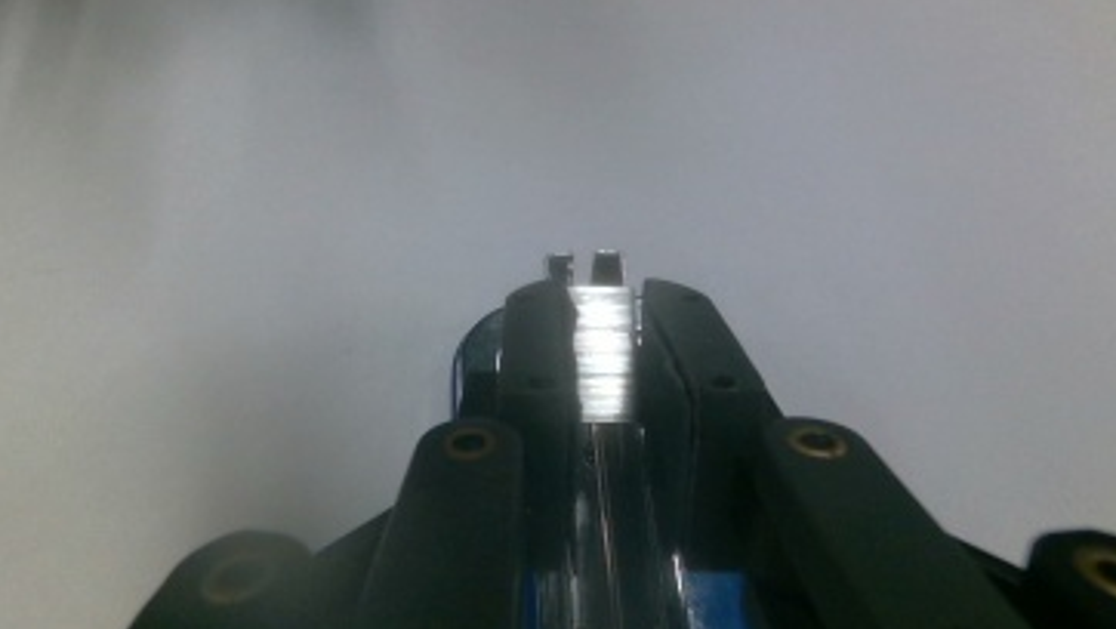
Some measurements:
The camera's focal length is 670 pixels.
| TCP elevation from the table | 2 inches. |
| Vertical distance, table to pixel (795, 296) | 0 inches. |
